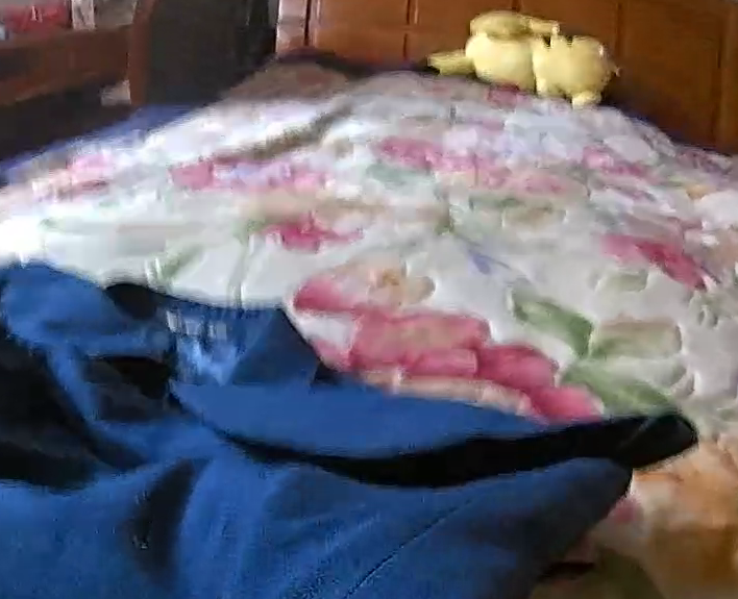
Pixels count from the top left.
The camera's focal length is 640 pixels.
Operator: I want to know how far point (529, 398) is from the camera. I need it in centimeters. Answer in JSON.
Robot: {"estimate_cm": 38.8}
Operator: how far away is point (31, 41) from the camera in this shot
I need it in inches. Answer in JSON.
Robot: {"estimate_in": 59.0}
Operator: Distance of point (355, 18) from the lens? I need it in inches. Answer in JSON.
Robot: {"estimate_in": 73.7}
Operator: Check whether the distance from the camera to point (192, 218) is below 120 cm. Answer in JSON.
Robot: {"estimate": true}
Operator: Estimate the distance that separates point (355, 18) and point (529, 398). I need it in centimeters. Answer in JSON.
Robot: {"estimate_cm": 175.7}
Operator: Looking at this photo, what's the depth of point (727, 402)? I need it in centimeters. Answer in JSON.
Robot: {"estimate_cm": 40.6}
